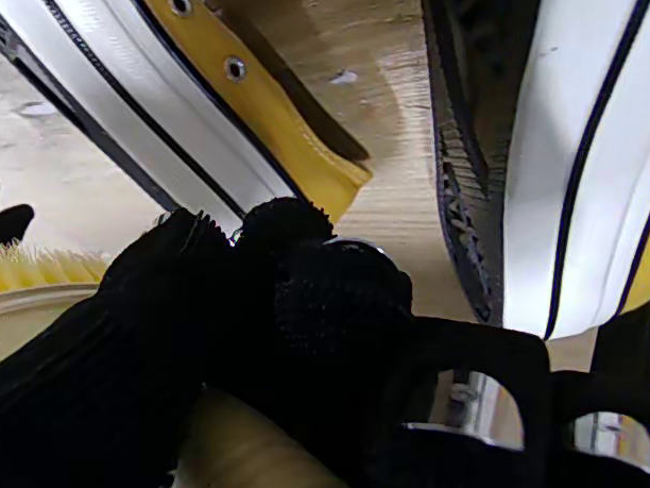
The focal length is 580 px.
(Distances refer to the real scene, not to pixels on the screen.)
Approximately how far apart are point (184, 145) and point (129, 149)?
1.8 centimetres

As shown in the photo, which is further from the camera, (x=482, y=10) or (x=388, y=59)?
(x=388, y=59)

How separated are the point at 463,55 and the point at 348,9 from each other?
0.088 meters

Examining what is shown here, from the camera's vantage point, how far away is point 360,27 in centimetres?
19.2

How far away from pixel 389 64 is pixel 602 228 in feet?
0.329

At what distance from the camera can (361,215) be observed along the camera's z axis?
0.280 m

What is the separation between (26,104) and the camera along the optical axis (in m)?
0.325

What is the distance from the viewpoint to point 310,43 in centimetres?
20.5

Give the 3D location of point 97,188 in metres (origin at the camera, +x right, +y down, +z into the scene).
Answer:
(-0.152, -0.036, 0.379)

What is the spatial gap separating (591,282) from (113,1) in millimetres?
147

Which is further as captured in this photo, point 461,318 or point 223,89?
point 461,318

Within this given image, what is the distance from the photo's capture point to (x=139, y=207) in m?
0.375

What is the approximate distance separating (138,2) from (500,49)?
114 mm

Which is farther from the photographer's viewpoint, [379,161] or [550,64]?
[379,161]

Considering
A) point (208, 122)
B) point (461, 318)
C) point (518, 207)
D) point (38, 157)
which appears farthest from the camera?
point (38, 157)

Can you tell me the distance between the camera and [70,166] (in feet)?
1.202

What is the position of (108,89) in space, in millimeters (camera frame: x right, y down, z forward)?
(-65, -46, 171)

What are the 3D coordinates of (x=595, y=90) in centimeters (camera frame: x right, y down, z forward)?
(3.9, -2.2, 8.7)

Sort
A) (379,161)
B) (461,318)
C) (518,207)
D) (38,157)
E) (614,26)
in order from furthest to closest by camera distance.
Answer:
(38,157) > (461,318) > (379,161) > (518,207) > (614,26)

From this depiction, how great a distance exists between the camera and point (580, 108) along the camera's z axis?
9.1cm

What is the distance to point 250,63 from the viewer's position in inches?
7.45

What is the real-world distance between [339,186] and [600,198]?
110 mm

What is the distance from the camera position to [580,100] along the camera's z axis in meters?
0.089
